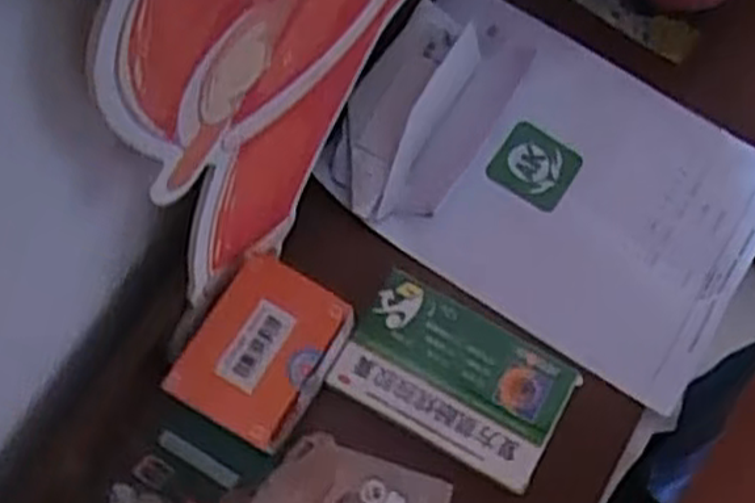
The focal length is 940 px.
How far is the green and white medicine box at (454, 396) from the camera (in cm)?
60.4
